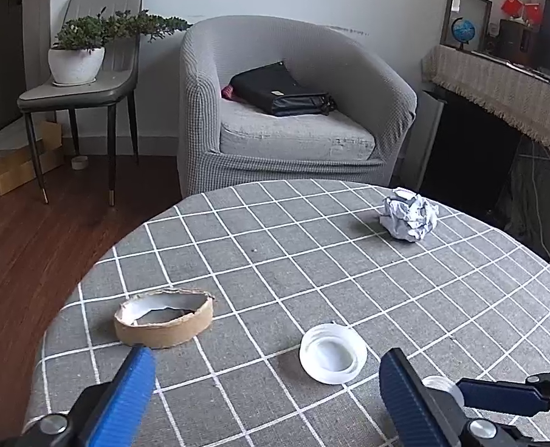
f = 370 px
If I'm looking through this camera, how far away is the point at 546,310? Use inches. About 10.8 in
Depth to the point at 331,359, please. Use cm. About 21.2 cm
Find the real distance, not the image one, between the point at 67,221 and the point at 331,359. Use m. About 1.246 m
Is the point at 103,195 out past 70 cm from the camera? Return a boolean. True
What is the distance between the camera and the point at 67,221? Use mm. About 1186 mm
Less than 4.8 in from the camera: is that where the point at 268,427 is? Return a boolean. False
